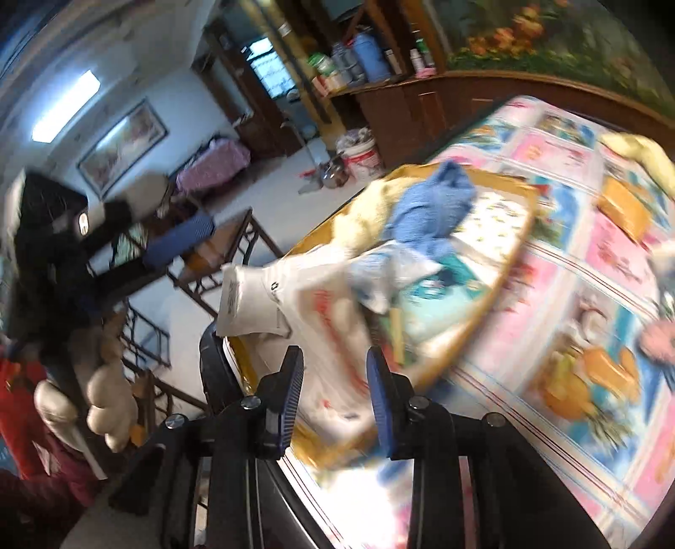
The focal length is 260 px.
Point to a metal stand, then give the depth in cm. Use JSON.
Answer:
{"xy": [210, 270], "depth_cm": 104.4}

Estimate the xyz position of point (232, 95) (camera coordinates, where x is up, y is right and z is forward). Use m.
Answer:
(3.309, -1.768, 3.364)

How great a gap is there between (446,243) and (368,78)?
162.7 cm

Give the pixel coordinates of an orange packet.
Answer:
[624,210]

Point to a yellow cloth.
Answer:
[636,152]

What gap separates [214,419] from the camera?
0.231 ft

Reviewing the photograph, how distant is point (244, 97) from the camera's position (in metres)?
2.702

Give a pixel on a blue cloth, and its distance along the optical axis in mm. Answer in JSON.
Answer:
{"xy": [434, 207], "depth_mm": 199}

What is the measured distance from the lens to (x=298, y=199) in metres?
2.180

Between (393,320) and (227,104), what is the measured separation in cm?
505.0

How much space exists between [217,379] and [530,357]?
0.911 feet

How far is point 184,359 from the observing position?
1558 mm

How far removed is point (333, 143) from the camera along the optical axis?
6.711 ft

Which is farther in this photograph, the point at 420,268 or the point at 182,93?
the point at 182,93

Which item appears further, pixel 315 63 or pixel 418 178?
pixel 315 63

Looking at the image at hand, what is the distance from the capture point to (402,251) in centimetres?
20.2

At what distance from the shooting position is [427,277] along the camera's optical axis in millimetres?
186

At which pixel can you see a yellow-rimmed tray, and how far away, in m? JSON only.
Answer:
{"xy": [501, 270], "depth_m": 0.138}

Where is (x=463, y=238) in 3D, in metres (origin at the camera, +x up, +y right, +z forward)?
(0.038, 0.103, 0.189)

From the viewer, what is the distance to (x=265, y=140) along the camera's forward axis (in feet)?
10.754

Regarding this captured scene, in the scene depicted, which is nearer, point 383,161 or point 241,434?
point 241,434

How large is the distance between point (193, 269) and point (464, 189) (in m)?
1.211
